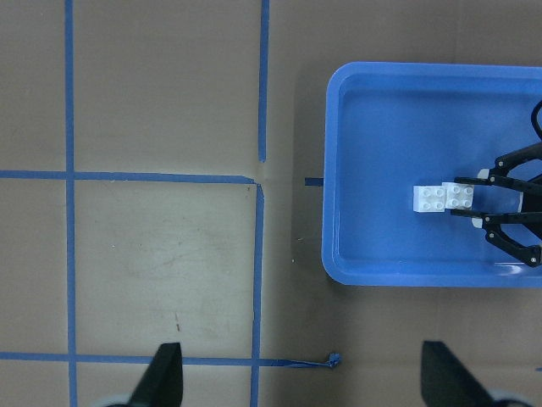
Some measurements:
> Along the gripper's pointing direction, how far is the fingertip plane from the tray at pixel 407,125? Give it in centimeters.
Around 35.0 centimeters forward.
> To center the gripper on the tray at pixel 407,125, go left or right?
The tray at pixel 407,125? right.
